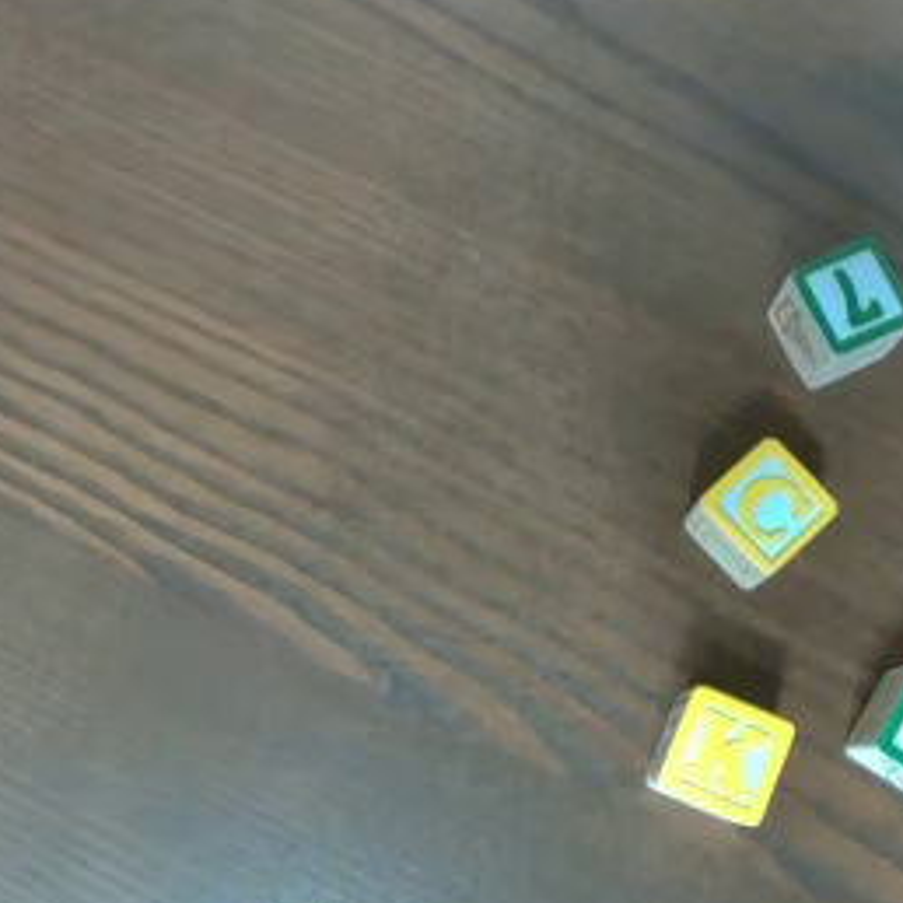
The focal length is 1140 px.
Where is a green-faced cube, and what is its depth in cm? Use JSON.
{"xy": [845, 316], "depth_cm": 33.4}
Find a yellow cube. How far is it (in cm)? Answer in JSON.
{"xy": [726, 740], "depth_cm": 30.9}
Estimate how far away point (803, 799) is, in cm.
33.9
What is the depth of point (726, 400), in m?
0.358
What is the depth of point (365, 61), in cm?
36.8
